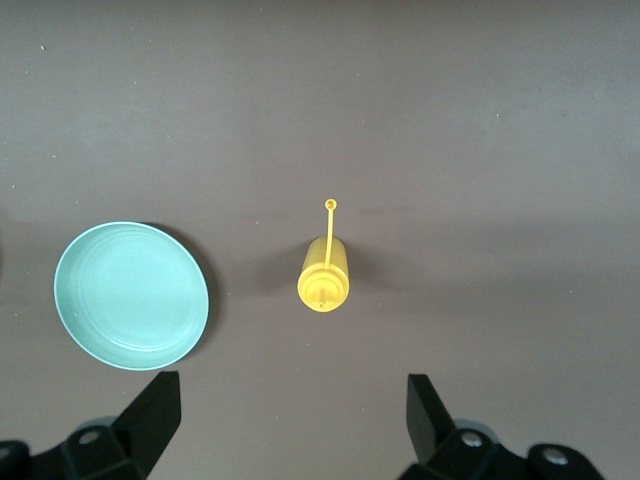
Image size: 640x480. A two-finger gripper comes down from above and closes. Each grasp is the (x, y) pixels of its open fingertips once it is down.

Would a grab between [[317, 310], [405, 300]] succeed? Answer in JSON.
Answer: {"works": false, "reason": "slips"}

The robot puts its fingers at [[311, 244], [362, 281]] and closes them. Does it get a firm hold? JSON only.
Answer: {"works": true}

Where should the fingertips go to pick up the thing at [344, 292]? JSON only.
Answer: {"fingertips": [[278, 278], [367, 270]]}

